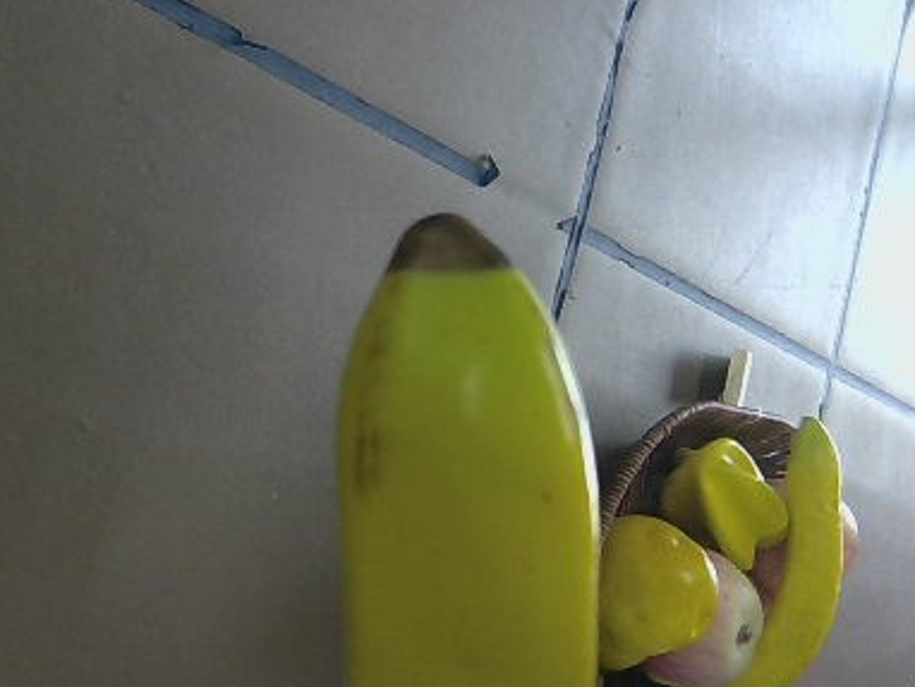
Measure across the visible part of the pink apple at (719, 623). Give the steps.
Physical span ≈ 7.4 cm
Edges: (684, 686), (747, 576)
Span in the image = √((747 − 684)² + (686 − 576)²) = 127 px
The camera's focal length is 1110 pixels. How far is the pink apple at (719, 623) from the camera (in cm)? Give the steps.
Distance = focal length × physical span ÷ span in the image = 1110 × 7.4 ÷ 127 = 64.7 cm
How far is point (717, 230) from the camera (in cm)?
75.7
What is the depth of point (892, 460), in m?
1.03
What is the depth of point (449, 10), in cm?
54.8
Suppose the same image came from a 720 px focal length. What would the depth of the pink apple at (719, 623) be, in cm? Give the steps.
Distance = focal length × physical span ÷ span in the image = 720 × 7.4 ÷ 127 = 42.0 cm
